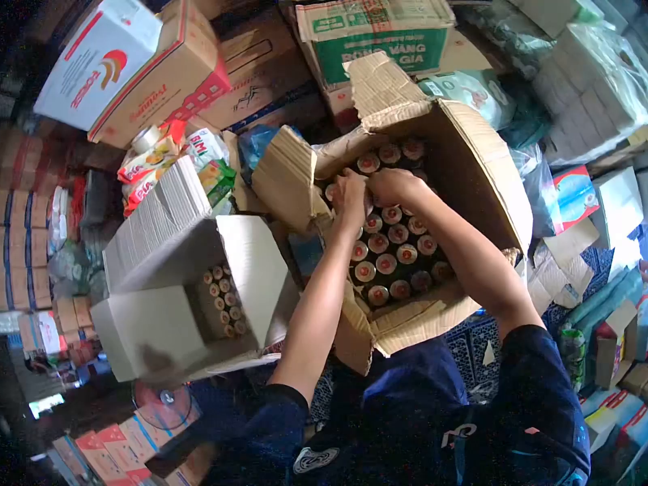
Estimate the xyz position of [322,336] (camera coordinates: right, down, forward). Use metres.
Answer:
(-0.003, 0.135, 0.342)

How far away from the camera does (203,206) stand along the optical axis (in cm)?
42.8

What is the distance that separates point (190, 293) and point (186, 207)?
502 millimetres

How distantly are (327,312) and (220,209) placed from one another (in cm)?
57.0

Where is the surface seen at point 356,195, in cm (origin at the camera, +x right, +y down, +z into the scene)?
(5.4, -8.0, 40.9)

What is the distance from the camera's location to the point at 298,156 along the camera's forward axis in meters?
0.394

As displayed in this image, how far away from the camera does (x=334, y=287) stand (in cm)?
36.2

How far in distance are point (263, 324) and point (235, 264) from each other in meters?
0.114

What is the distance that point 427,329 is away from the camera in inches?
15.22

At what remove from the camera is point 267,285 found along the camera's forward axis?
0.442 meters

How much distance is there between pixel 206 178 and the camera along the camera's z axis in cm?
69.3

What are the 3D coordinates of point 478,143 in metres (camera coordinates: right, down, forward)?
(0.260, -0.172, 0.339)

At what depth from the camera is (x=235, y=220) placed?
43.7cm

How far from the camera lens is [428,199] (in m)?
0.329

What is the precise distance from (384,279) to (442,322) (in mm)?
193

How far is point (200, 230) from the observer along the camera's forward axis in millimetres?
816
